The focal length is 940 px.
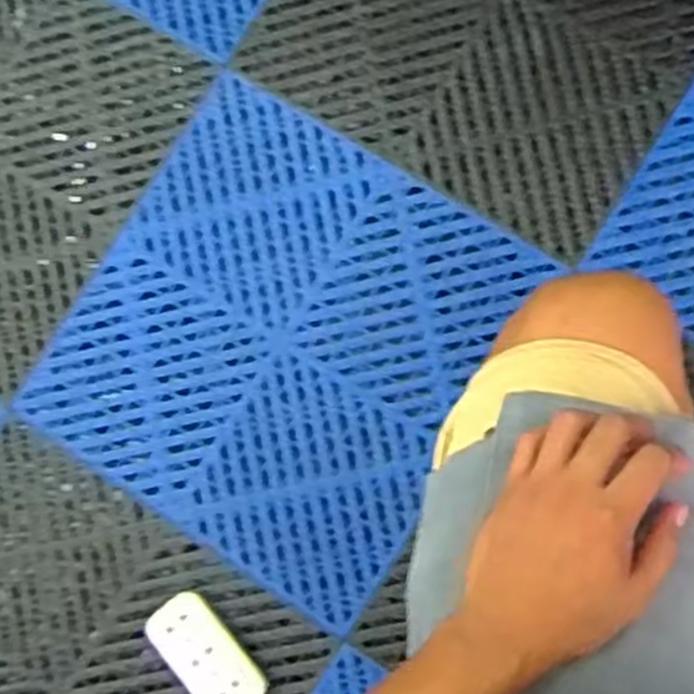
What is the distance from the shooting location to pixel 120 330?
0.932m

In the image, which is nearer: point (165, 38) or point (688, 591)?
point (688, 591)

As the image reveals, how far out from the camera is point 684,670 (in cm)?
51.9

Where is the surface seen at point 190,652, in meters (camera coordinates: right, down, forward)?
(-0.142, 0.278, 0.860)

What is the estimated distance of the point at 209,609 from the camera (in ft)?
2.846

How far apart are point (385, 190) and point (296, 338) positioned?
16.4 centimetres

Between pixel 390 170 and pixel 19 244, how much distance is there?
14.81 inches

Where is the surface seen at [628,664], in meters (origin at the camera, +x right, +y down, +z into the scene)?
(0.155, 0.175, 0.505)

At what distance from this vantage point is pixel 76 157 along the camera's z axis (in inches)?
38.12

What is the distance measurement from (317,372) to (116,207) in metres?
0.265

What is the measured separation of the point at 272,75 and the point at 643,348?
502 mm

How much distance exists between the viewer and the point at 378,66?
35.75 inches

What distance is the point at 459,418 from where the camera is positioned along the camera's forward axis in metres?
0.640

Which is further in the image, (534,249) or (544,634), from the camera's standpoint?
(534,249)

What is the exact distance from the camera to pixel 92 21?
973 mm

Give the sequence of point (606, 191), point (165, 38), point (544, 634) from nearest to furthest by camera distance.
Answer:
point (544, 634)
point (606, 191)
point (165, 38)

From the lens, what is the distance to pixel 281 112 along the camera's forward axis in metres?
0.922

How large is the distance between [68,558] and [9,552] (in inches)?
2.34

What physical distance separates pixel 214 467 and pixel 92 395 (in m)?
0.141

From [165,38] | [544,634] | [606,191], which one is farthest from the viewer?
[165,38]

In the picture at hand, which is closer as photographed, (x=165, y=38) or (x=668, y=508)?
(x=668, y=508)

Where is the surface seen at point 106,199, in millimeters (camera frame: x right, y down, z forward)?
(-237, -146, 953)

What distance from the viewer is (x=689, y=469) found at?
53.9 centimetres
